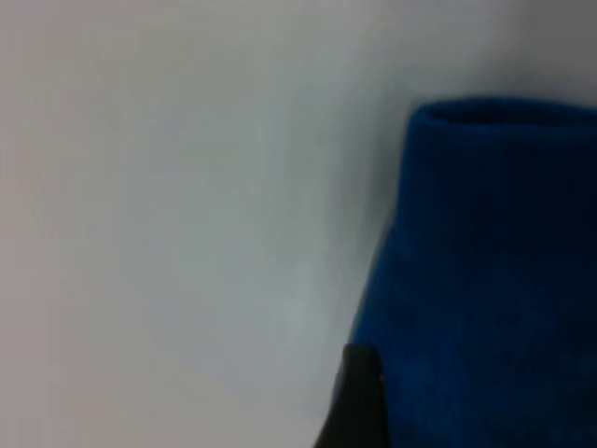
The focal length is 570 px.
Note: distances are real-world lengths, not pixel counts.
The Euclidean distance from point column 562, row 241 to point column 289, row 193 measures 0.074 metres.
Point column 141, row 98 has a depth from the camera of 0.164 metres.
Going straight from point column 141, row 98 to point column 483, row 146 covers 0.095 metres.
